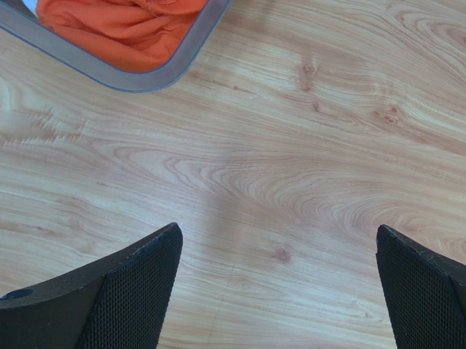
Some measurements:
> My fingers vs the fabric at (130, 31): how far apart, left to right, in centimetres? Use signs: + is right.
-12
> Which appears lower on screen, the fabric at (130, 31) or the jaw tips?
the jaw tips
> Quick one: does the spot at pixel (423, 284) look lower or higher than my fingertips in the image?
lower
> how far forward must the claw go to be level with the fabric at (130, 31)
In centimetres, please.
18
